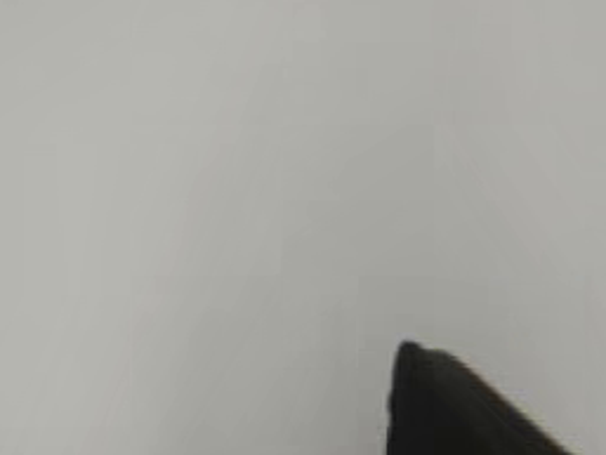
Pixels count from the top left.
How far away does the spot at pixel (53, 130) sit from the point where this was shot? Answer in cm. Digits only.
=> 40.6
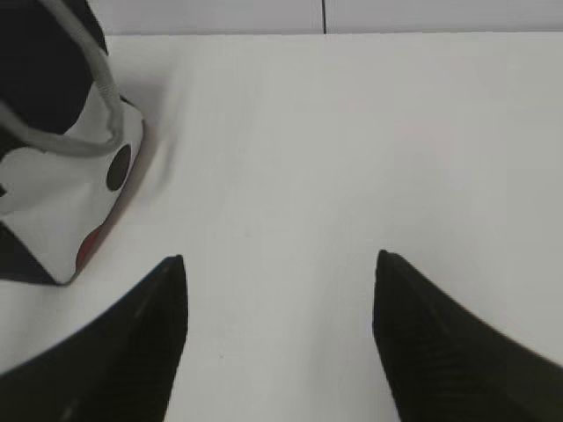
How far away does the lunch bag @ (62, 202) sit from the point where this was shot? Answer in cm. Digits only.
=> 37.1
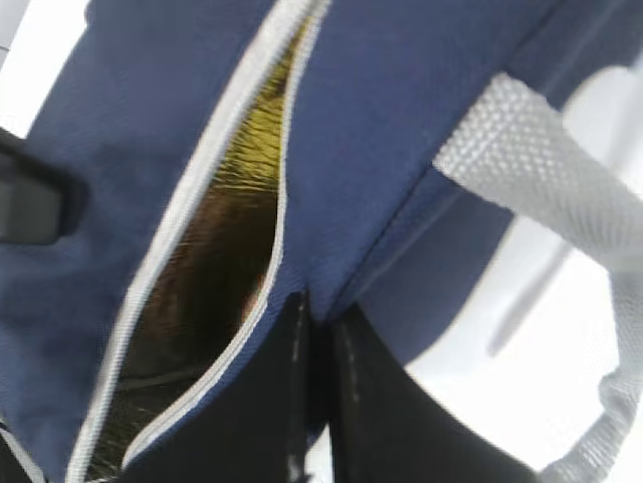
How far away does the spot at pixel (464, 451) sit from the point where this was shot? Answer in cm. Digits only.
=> 6.1
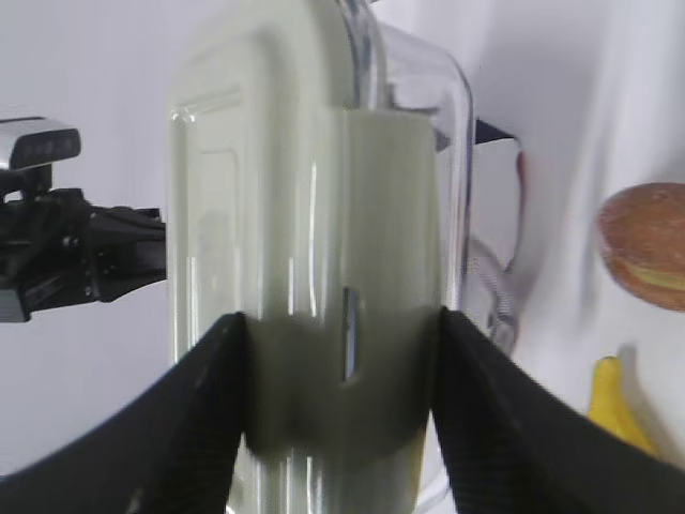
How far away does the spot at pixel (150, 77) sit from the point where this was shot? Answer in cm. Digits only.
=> 76.4
